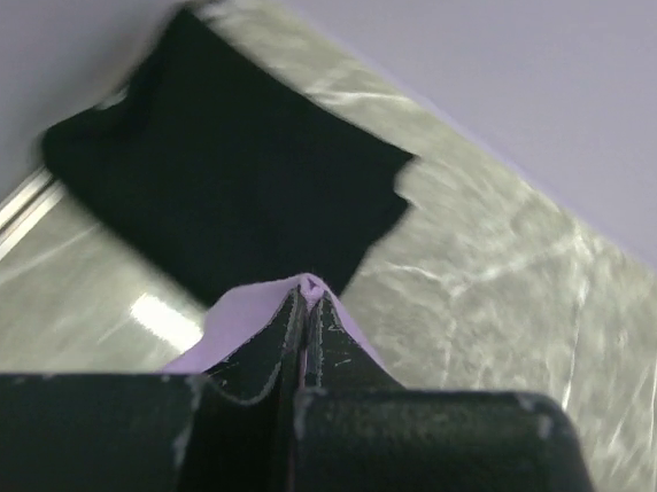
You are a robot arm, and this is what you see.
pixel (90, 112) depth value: 33 cm.
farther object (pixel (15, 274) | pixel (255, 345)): Pixel (15, 274).
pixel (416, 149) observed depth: 45 cm.
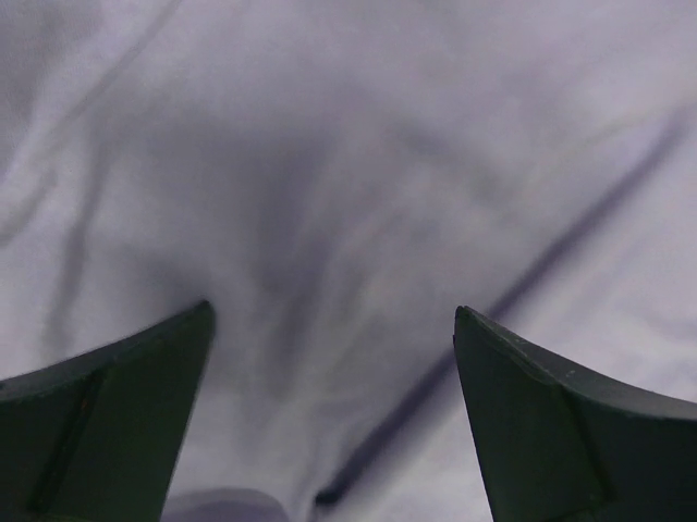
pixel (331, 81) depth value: 13 cm.
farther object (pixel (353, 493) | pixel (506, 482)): Pixel (353, 493).
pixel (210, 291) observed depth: 15 cm.
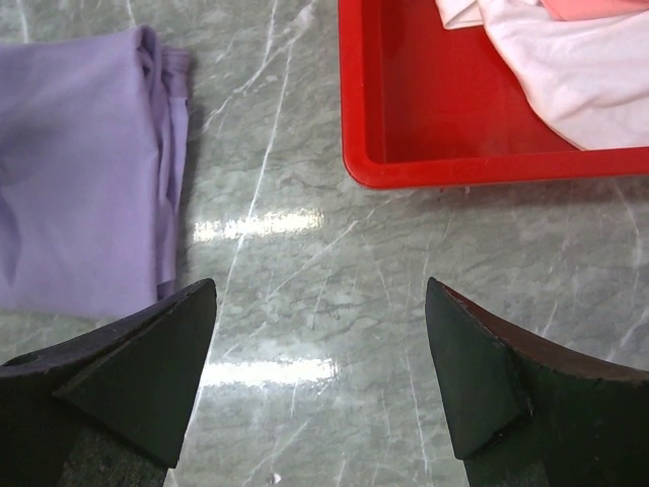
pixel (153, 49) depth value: 32 cm.
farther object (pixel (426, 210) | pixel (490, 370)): Pixel (426, 210).
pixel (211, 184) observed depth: 32 cm.
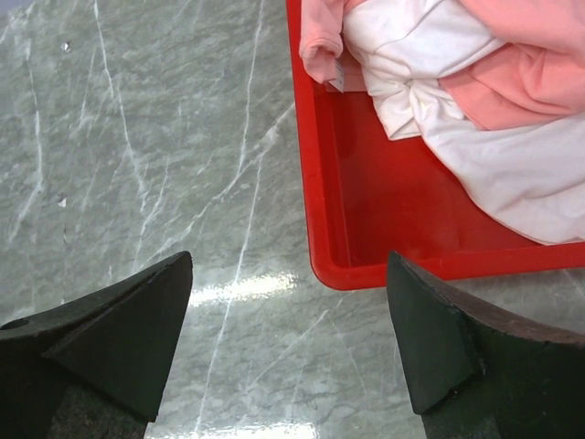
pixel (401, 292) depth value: 13 cm.
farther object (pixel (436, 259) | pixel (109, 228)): Pixel (109, 228).
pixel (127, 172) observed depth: 37 cm.
